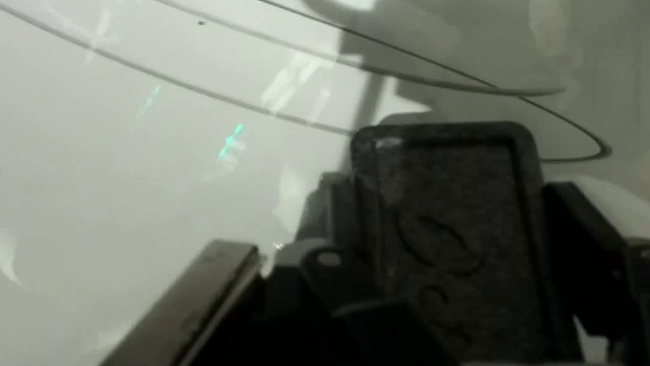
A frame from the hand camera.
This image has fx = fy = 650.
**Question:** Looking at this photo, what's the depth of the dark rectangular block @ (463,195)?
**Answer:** 15.7 centimeters

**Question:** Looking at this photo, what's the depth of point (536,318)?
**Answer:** 14.4 centimeters

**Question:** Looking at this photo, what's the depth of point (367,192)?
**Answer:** 15.7 centimeters

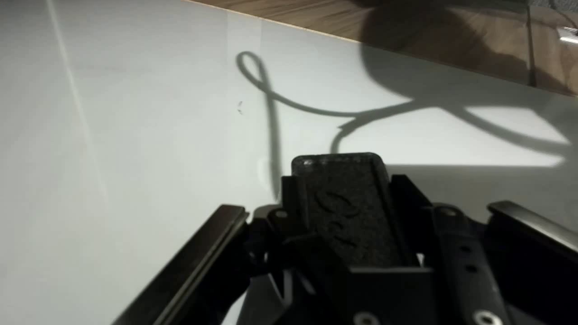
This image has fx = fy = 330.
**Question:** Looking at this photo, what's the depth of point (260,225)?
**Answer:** 12.2 centimeters

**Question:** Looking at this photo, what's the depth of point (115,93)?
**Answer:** 31.6 centimeters

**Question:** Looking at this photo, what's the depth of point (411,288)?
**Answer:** 9.0 centimeters

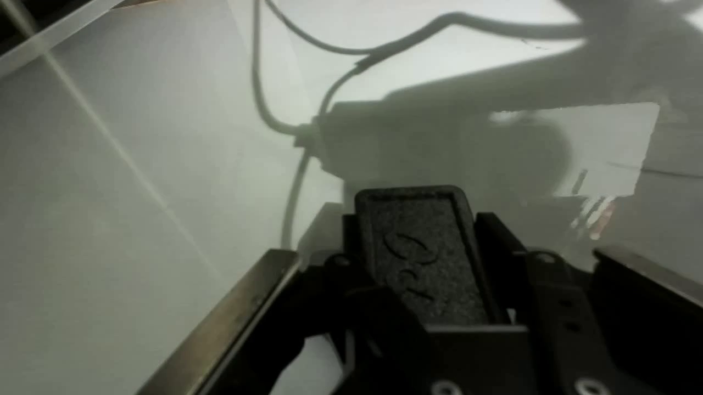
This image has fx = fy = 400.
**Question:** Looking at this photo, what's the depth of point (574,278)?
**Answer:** 12.2 centimeters

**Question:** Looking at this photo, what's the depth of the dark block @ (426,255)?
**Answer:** 14.6 centimeters

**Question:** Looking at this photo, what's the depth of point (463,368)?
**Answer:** 8.2 centimeters

